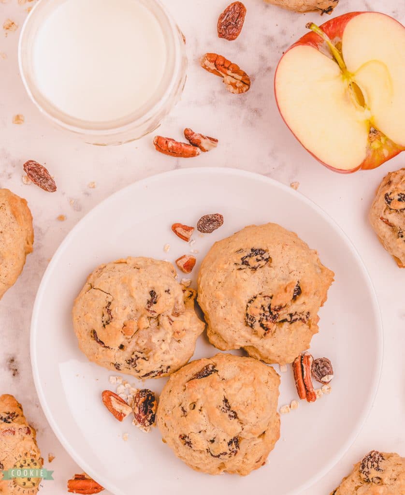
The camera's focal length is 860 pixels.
Prompt: Give me a length estimate for the apple stem @ column 329, row 44.
Response: Around 2.8 cm long.

Prompt: how wide would u say the halved apple @ column 345, row 90 is
Response: Approximately 7.2 cm.

Prompt: Say the depth of the raisin @ column 254, row 259.
Response: About 39.4 cm from the camera.

Prompt: The raisin @ column 254, row 259 width?
Response: I'd estimate 1.0 cm.

Prompt: check: width of the cookie on plate @ column 262, row 292 < 3 cm?
Response: no

Prompt: Depth reading at the pecan piece @ column 226, row 73?
Response: I'd say 42.1 cm.

Prompt: Roughly how far is the cookie on plate @ column 262, row 292 from the apple stem @ column 329, row 44 in the actual scene?
Response: Estimated: 11.6 cm.

Prompt: How long is the raisin @ column 254, row 259?
Response: Roughly 1.6 cm.

